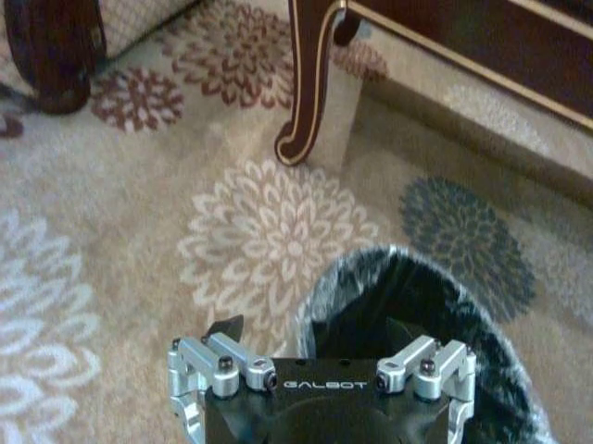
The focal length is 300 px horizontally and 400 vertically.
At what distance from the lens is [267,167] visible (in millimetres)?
745

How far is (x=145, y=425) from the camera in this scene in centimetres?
40.6

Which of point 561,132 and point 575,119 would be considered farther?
point 561,132

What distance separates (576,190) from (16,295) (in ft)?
5.229

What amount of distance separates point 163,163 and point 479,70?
65.6 cm

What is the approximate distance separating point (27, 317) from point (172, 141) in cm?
38.3

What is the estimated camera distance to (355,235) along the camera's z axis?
27.61 inches

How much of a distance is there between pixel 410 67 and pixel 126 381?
1342mm

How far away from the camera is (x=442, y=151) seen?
1.002 meters

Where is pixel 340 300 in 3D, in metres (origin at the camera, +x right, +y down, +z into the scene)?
(0.037, 0.056, 0.294)

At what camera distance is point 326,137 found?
2.883 ft

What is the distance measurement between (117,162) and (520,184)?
3.949ft

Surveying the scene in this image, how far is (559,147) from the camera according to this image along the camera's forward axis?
1.270 meters

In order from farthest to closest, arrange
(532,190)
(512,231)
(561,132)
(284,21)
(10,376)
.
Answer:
1. (561,132)
2. (284,21)
3. (532,190)
4. (512,231)
5. (10,376)

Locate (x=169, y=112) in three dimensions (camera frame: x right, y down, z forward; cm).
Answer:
(-34.0, -21.4, 75.8)

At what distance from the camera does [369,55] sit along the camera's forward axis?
125.8cm

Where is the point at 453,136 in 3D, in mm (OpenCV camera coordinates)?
(547, -238, 1080)

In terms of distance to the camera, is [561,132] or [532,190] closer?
[532,190]

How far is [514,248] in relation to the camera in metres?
0.828

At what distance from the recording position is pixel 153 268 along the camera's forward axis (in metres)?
0.531

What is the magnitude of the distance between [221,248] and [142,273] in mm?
143

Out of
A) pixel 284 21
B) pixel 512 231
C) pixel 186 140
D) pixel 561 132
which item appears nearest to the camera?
pixel 186 140

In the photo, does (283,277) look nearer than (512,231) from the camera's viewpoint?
Yes
